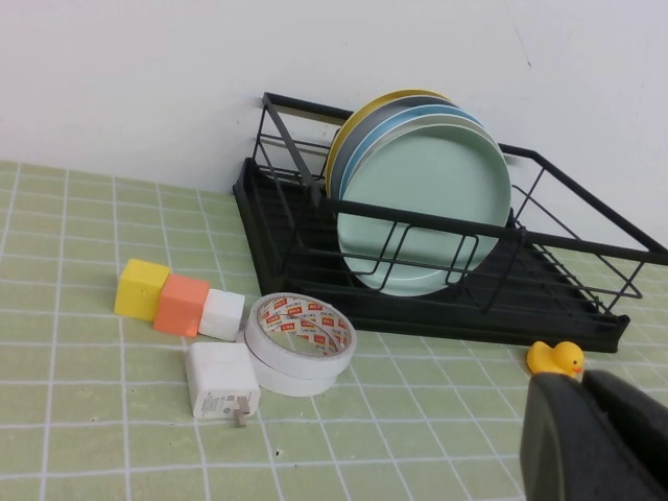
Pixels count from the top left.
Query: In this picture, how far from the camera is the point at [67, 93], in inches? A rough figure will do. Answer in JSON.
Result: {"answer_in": 28}
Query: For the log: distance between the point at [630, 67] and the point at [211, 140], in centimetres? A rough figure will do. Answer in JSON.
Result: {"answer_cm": 59}
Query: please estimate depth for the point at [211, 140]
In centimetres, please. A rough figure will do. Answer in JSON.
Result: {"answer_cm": 78}
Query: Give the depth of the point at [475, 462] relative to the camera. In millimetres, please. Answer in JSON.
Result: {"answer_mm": 500}
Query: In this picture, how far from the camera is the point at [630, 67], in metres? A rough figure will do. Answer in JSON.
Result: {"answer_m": 0.88}
